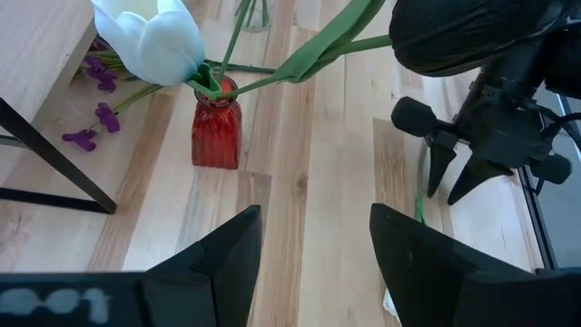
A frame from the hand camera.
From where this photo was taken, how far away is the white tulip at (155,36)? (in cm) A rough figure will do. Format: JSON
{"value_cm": 11}

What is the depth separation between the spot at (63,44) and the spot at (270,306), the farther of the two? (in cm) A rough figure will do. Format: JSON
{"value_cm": 9}

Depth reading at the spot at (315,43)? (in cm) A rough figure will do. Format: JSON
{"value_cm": 15}

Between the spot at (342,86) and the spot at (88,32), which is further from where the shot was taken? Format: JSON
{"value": "spot at (342,86)"}

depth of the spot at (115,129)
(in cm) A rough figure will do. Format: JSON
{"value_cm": 33}

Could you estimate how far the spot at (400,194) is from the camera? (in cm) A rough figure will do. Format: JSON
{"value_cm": 38}

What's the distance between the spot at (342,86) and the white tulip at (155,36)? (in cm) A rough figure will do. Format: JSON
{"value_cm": 36}

